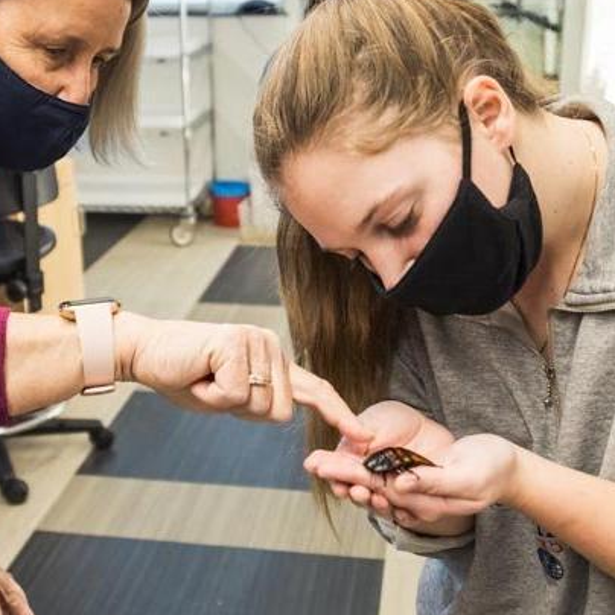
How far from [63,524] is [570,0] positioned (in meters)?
3.42

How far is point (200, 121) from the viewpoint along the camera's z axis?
5016 mm

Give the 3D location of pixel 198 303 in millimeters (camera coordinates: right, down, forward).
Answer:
(-423, -15, 3917)

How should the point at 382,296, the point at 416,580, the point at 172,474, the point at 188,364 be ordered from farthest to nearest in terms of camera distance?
1. the point at 172,474
2. the point at 416,580
3. the point at 382,296
4. the point at 188,364

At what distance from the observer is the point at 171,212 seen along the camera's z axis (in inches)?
201

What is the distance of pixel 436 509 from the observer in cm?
83

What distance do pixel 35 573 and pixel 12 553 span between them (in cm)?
10

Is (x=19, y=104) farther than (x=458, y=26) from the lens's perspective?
Yes

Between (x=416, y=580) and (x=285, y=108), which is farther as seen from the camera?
(x=416, y=580)

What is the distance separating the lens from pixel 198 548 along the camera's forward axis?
2400 millimetres

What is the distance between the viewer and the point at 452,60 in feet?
2.77

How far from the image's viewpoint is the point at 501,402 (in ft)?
3.12

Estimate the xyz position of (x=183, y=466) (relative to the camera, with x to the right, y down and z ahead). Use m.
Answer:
(-0.34, 0.43, 2.77)

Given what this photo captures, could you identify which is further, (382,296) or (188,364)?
(382,296)

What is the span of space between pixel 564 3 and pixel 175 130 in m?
1.90

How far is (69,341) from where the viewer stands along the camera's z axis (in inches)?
28.6

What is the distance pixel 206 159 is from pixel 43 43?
4.21 m

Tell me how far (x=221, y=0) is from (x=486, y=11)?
4367 millimetres

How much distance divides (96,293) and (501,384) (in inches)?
130

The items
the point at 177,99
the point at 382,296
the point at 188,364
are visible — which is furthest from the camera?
the point at 177,99

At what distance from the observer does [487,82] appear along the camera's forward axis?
845mm

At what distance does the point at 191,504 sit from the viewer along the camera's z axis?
2584mm

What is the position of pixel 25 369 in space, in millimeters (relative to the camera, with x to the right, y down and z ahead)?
(-197, 43, 696)
